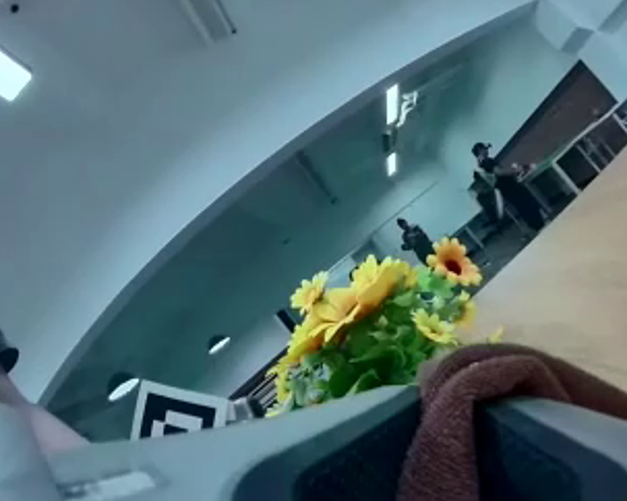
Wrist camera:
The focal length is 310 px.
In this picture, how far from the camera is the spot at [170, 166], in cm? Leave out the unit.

263.3

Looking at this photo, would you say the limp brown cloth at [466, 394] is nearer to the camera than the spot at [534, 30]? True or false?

True

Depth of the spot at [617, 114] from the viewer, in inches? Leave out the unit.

72.0

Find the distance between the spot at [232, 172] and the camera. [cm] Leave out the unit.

249.1

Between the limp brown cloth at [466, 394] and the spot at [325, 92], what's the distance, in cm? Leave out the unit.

262.9

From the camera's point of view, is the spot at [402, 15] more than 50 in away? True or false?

True

